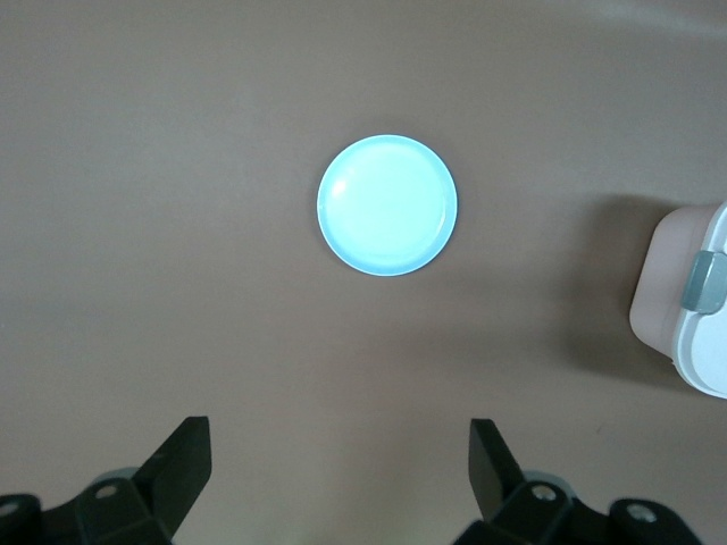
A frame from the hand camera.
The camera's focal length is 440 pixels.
For the log: distance between the light blue plate seen at (386,204) and the white lidded box seen at (693,302) in millimetres? Answer in JSON. Answer: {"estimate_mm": 368}
Tell me how wide the light blue plate seen at (386,204) is. In millimetres, please. Answer in JSON. Answer: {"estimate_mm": 186}
The white lidded box seen at (693,302) — depth in millimetres? Answer in JSON. Answer: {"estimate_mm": 463}
